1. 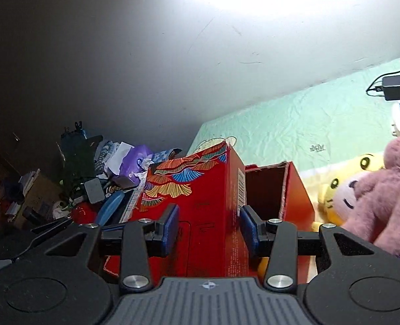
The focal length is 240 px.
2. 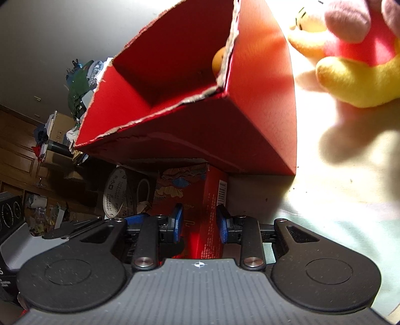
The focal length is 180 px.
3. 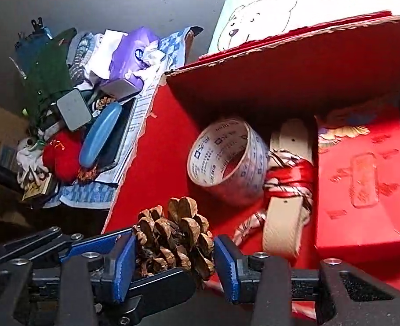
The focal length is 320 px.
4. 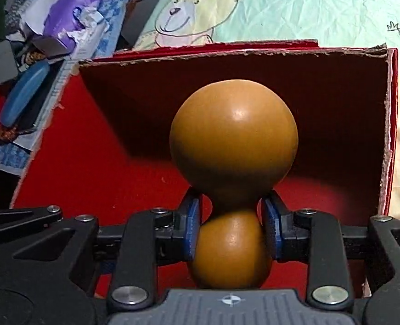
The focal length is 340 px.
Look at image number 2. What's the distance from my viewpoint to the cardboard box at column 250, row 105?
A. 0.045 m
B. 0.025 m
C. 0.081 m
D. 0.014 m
C.
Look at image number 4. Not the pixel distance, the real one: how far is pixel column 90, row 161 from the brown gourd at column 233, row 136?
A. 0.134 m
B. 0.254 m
B.
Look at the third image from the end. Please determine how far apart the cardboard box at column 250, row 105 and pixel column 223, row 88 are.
0.020 m
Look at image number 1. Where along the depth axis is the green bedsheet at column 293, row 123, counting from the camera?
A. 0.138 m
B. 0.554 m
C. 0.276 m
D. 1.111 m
B.
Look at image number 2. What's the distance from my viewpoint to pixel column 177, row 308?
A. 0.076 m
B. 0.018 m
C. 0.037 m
C.
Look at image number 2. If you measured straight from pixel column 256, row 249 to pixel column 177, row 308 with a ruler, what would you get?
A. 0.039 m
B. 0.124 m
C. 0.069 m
A.
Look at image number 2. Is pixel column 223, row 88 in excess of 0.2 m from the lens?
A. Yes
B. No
B.
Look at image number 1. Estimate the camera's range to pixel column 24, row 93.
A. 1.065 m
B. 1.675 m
A.
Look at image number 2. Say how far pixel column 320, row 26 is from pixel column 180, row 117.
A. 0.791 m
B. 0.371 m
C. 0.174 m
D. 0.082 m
C.
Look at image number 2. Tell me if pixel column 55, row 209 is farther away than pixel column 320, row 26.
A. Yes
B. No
A.
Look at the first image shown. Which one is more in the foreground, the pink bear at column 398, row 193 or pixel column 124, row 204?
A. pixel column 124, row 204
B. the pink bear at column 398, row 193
B.
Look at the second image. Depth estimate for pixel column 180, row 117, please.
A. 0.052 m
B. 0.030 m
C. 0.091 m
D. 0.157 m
C.
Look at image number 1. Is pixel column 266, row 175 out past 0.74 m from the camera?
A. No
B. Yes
A.
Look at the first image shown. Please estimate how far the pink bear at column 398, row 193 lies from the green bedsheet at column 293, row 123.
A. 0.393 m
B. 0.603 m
A.
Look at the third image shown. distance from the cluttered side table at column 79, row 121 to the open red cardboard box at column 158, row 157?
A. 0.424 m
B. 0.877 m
A.
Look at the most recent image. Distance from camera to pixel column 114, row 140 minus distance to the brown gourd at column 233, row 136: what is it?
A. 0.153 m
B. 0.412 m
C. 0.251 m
C.
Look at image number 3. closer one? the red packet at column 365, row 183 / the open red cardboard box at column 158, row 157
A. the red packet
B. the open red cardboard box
A.
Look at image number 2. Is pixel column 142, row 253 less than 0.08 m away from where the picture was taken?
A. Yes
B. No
A.
